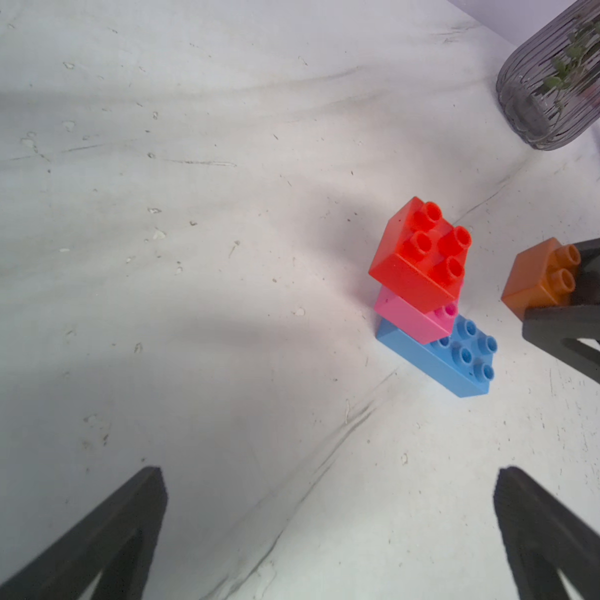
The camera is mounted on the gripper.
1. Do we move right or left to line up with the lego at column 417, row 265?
right
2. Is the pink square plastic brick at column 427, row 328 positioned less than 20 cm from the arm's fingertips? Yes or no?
yes
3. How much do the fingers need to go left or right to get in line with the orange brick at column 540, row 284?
right: 8.4 cm
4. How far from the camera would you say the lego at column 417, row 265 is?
12.9 cm
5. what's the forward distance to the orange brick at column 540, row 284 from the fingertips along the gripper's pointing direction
6.3 cm
